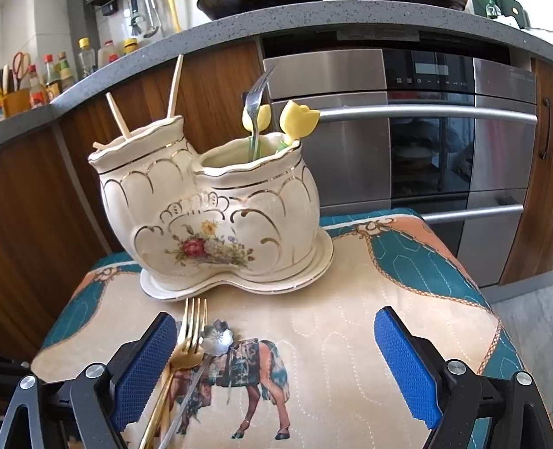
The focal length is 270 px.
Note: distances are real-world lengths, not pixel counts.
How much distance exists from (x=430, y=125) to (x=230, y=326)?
466 mm

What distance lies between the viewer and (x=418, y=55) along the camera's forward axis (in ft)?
1.163

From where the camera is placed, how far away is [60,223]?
0.450 metres

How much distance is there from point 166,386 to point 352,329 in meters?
0.141

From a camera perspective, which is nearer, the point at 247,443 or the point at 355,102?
the point at 247,443

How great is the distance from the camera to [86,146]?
466 millimetres

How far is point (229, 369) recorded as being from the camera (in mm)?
167

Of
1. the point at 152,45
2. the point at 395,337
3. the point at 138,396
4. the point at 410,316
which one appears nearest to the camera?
the point at 138,396

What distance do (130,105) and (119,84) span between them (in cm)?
5.2

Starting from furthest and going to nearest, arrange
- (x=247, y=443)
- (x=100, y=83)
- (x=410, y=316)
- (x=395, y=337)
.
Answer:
(x=100, y=83), (x=410, y=316), (x=247, y=443), (x=395, y=337)

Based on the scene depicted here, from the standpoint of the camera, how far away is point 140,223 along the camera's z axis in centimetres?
17.5

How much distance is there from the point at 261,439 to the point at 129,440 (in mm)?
94

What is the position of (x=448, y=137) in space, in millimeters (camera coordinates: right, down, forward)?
(325, -170, 424)

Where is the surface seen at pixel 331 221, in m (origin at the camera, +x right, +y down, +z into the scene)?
(0.063, -0.003, 0.303)

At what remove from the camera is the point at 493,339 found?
13.2 cm

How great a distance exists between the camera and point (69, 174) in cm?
48.5

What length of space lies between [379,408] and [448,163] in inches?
19.28

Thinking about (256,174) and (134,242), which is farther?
(134,242)

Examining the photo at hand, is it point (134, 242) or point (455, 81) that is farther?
point (455, 81)

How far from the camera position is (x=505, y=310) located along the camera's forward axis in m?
0.617

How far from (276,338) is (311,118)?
0.158 meters

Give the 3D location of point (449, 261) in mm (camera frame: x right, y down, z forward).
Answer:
(160, 32, 212)

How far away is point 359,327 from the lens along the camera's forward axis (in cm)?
17.8
